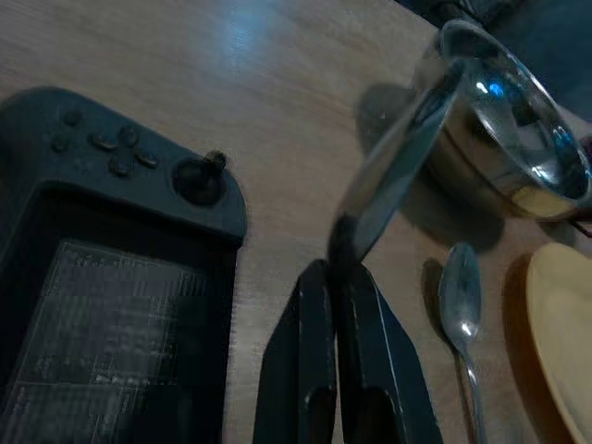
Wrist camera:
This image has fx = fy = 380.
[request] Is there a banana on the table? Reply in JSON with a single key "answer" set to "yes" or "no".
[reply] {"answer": "no"}
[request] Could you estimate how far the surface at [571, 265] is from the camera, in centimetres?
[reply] 31.0 cm.
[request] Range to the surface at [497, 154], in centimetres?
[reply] 22.1 cm.
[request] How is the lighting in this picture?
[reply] Dim, with a bluish tint
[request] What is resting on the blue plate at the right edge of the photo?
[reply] The plate at the right edge is cream or pale yellow, not blue, and nothing can be seen resting on the part in view.
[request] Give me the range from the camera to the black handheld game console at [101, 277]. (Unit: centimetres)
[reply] 11.7 cm.
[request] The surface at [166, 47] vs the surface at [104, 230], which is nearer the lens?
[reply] The surface at [104, 230].
